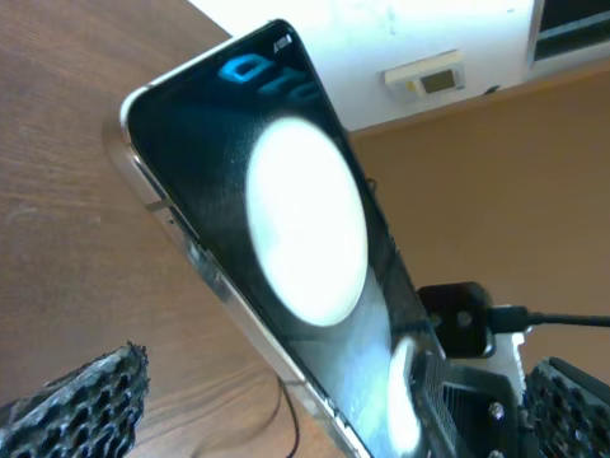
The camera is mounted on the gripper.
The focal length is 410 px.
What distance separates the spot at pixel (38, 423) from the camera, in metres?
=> Looks like 0.067 metres.
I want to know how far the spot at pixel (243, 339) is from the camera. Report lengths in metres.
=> Roughly 0.444 metres from the viewpoint.
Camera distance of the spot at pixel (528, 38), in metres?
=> I'd estimate 0.616 metres.
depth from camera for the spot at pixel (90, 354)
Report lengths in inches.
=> 11.5 inches.
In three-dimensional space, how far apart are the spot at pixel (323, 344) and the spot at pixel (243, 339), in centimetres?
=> About 36.0 centimetres apart.
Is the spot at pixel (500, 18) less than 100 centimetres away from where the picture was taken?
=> Yes
